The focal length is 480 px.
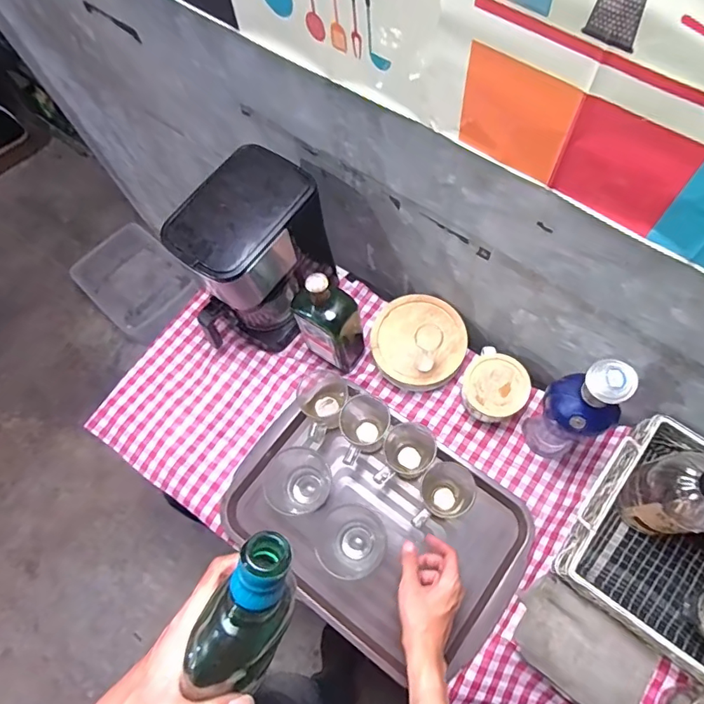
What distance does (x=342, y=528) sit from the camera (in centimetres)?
69.3

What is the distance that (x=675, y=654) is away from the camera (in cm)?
51.2

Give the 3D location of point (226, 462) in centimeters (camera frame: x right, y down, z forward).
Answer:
(-20.0, 18.0, 77.2)

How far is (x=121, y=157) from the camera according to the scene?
129.4cm

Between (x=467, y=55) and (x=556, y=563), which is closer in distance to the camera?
(x=467, y=55)

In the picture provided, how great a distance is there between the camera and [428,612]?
0.537m

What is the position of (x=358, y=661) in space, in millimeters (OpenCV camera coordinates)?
(19, 833, 1235)

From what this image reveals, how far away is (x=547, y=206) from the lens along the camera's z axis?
0.499 metres

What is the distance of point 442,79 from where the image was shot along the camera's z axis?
18.73 inches

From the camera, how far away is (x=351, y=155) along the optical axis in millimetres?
662

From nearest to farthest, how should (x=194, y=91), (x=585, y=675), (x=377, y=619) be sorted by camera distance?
(x=585, y=675), (x=377, y=619), (x=194, y=91)

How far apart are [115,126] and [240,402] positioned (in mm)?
792

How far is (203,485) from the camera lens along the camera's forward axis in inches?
29.99

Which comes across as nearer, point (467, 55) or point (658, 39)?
point (658, 39)

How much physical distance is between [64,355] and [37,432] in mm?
274

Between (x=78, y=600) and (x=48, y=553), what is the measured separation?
0.539ft

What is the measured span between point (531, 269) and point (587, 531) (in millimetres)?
336

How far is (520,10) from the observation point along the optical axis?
37.6 cm

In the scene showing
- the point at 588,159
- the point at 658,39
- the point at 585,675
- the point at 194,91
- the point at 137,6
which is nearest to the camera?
the point at 658,39

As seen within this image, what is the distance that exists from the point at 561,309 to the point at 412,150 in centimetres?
27.1

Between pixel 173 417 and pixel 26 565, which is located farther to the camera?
pixel 26 565

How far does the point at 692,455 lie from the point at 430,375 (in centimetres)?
36.2

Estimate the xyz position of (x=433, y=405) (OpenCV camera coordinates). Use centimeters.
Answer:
(13.6, 8.9, 77.5)
